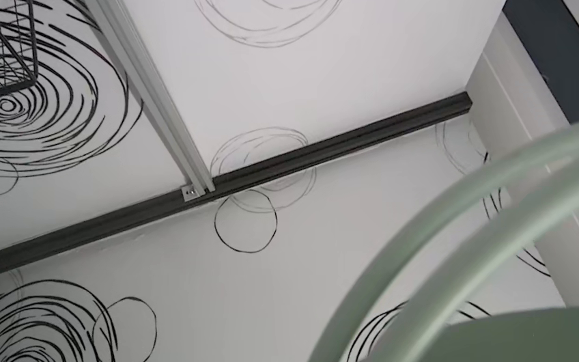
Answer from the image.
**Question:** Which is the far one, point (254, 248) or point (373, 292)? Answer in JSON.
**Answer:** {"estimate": "point (254, 248)"}

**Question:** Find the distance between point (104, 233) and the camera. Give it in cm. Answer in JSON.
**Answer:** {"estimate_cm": 83}

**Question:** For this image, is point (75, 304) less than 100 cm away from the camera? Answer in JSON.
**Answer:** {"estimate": true}

